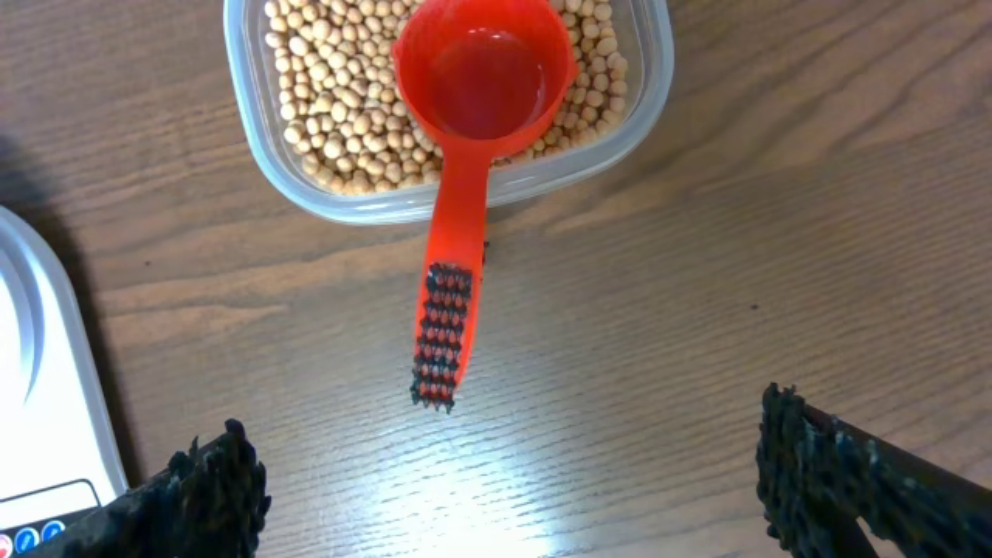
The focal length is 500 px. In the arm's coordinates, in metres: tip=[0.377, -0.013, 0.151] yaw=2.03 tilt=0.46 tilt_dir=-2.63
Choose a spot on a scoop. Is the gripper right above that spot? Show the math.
Scoop: pixel (487, 68)
Where the gripper would land: (499, 356)
Offset right in the picture ≈ -0.006 m
Offset up in the picture ≈ 0.123 m
Picture right, in the arm's axes = (cos(yaw), sin(yaw)) = (cos(2.03), sin(2.03)) = (-0.443, 0.896)
Picture up, in the arm's axes = (-sin(yaw), cos(yaw)) = (-0.896, -0.443)
Move = offset right × picture right + offset up × picture up = -0.006 × (-0.443, 0.896) + 0.123 × (-0.896, -0.443) = (-0.108, -0.060) m
New position = tip + move = (0.377, -0.013) + (-0.108, -0.060) = (0.269, -0.073) m
Distance to move = √((-0.108)² + (-0.060)²) = 0.124 m
Lined up (within 0.02 m)? 0.124 ≥ 0.02, so no
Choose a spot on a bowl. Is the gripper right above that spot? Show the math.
Bowl: pixel (521, 180)
Where the gripper would land: (499, 356)
Offset right in the picture ≈ 0.007 m
Offset up in the picture ≈ 0.073 m
Picture right, in the arm's axes = (cos(yaw), sin(yaw)) = (cos(2.03), sin(2.03)) = (-0.443, 0.896)
Picture up, in the arm's axes = (-sin(yaw), cos(yaw)) = (-0.896, -0.443)
Move = offset right × picture right + offset up × picture up = 0.007 × (-0.443, 0.896) + 0.073 × (-0.896, -0.443) = (-0.069, -0.026) m
New position = tip + move = (0.377, -0.013) + (-0.069, -0.026) = (0.308, -0.039) m
Distance to move = √((-0.069)² + (-0.026)²) = 0.074 m
Lined up (within 0.02 m)? 0.074 ≥ 0.02, so no
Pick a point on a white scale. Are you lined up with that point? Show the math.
White scale: pixel (64, 479)
Where the gripper would land: (499, 356)
Offset right in the picture ≈ -0.209 m
Offset up in the picture ≈ -0.060 m
Picture right, in the arm's axes = (cos(yaw), sin(yaw)) = (cos(2.03), sin(2.03)) = (-0.443, 0.896)
Picture up, in the arm's axes = (-sin(yaw), cos(yaw)) = (-0.896, -0.443)
Move = offset right × picture right + offset up × picture up = -0.209 × (-0.443, 0.896) + (-0.060) × (-0.896, -0.443) = (0.146, -0.161) m
New position = tip + move = (0.377, -0.013) + (0.146, -0.161) = (0.523, -0.174) m
Distance to move = √(0.146² + (-0.161)²) = 0.217 m
Lined up (within 0.02 m)? 0.217 ≥ 0.02, so no
